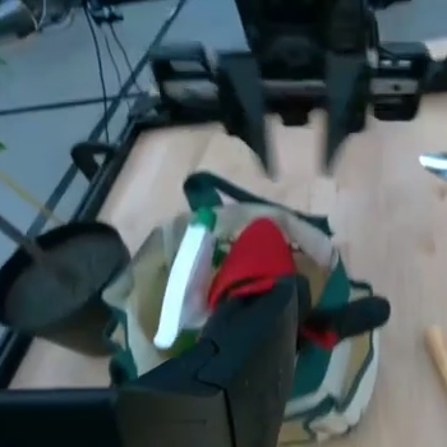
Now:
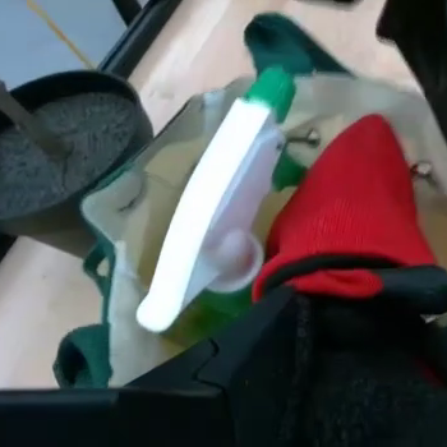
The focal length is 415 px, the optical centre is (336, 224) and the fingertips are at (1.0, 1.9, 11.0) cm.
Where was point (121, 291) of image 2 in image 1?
[134, 331]
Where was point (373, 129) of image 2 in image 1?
[263, 224]
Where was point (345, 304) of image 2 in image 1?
[259, 295]
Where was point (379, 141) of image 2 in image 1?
[267, 229]
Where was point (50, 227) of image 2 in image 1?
[67, 329]
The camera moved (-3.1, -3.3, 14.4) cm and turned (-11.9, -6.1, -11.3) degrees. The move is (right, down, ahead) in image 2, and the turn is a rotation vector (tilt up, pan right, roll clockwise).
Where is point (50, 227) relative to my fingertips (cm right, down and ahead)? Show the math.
In image 1: (67, 329)
Lens distortion: small
Without the rotation = (67, 329) rotated by (11.9, 6.1, 11.3) degrees = (124, 192)
Disparity in x = 124 − 50 = 74 px
Pixels from centre = 124 − 336 = -212 px
Depth = (focal length × move right − pixels from centre × move ahead) ÷ disparity = (415 × (-3.1) − (-212) × 14.4) ÷ 74 = (-1286.5 − (-3052.8)) ÷ 74 = 1766.3 ÷ 74 = 23.9 cm
Right of the camera ≈ -16.7 cm
Down from the camera ≈ 0.2 cm
Offset = (right, down, depth) − fingertips = (-16.7, 0.2, 23.9) − (1.0, 1.9, 11.0) = (-17.7, -1.7, 12.9) cm
Is that point where the fingertips would close? no
